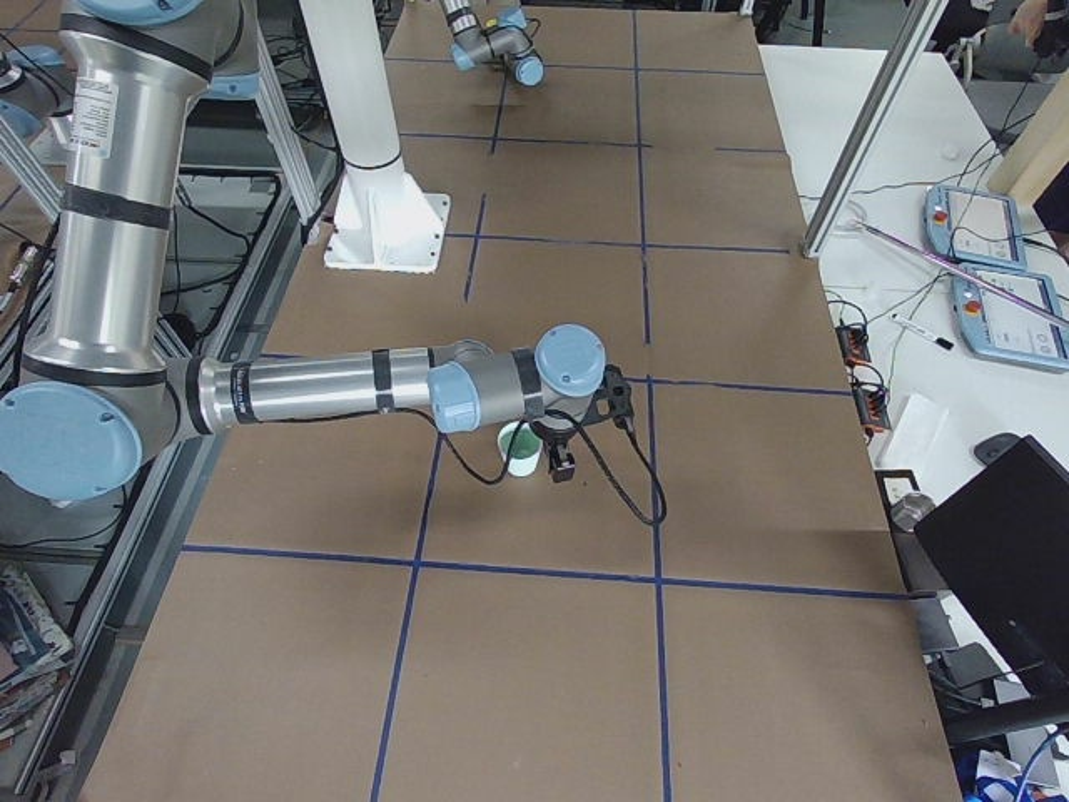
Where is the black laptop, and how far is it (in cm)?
(998, 550), 84.1 cm
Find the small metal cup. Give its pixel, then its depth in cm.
(909, 510), 108.8 cm
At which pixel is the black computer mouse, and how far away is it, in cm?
(991, 448), 122.0 cm
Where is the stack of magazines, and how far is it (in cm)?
(35, 650), 151.9 cm
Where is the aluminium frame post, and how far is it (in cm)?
(867, 142), 118.3 cm
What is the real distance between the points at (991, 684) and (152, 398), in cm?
125.7
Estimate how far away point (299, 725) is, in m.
0.889
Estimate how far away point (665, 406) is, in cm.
120.3
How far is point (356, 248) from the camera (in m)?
1.437
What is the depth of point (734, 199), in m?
1.570
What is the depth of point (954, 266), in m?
1.543
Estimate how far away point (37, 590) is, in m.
1.674
